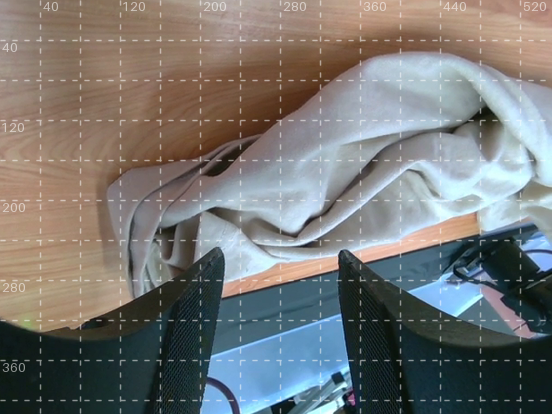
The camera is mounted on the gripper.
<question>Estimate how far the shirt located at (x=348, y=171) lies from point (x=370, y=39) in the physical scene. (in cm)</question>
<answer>6.6 centimeters.</answer>
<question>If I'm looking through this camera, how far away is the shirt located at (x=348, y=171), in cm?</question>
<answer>18.6 centimeters.</answer>
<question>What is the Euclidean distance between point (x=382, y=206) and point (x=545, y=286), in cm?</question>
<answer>40.1 centimeters.</answer>
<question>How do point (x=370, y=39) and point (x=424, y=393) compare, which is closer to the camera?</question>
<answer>Point (x=424, y=393).</answer>
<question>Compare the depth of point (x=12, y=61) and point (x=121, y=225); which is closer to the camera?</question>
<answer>Point (x=12, y=61).</answer>
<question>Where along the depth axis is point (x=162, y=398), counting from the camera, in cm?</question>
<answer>7.4 centimeters.</answer>
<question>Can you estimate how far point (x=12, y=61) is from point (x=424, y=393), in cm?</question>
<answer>15.3 centimeters.</answer>
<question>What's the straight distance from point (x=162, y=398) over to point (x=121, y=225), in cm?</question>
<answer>11.1 centimeters.</answer>
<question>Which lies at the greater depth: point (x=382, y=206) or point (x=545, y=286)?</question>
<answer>Point (x=545, y=286).</answer>
